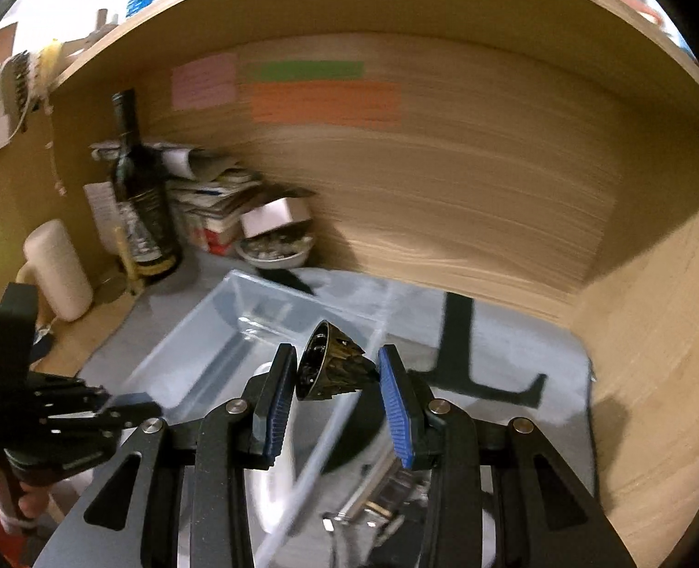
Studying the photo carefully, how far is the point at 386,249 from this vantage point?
415mm

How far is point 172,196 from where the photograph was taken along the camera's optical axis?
0.315 m

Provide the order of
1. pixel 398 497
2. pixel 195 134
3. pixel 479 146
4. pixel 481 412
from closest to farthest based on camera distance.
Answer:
pixel 398 497 < pixel 481 412 < pixel 479 146 < pixel 195 134

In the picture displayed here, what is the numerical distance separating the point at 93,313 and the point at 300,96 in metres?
0.449

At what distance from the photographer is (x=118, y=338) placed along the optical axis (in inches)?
10.78

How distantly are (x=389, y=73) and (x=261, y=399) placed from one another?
350 millimetres

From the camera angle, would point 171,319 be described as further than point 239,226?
No

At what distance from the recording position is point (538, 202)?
298 mm

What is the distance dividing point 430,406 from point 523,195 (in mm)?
336

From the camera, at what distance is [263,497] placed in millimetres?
159

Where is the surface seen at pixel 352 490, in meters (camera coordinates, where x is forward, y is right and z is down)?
(0.187, 0.005, 0.169)

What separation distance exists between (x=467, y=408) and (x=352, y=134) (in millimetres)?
347

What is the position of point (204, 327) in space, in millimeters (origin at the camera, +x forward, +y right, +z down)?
(248, -140, 42)

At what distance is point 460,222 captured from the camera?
35.6 centimetres

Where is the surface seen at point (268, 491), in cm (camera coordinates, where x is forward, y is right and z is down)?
(16.1, -5.7, 15.2)

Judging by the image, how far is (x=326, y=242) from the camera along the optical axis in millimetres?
439

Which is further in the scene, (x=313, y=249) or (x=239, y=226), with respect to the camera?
(x=313, y=249)

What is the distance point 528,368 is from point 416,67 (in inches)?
14.95

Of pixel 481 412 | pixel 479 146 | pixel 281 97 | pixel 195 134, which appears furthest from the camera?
pixel 195 134

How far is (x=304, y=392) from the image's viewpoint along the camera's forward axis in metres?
0.107

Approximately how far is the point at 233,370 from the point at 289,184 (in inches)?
10.85

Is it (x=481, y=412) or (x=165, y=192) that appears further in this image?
(x=165, y=192)

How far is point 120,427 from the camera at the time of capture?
13.3 cm
